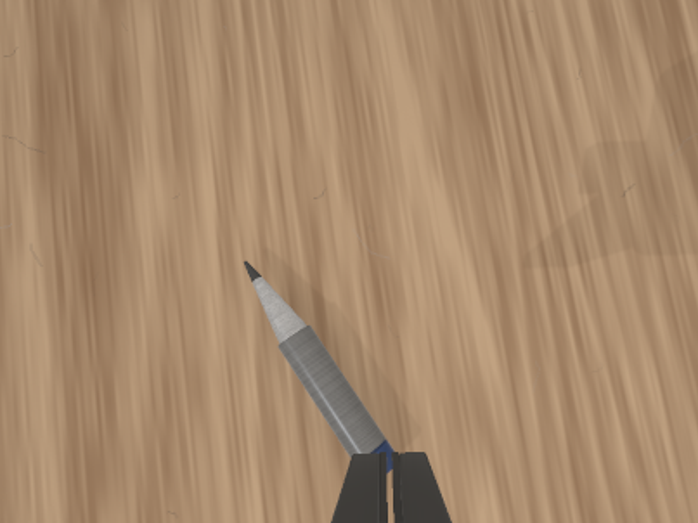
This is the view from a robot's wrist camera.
Measured from the camera, the marker located at (321, 376) is 18.1 cm away.
Measured from the camera, the surface at (532, 201) is 19.7 cm away.
The surface at (205, 83) lies at roughly 21.4 cm from the camera.
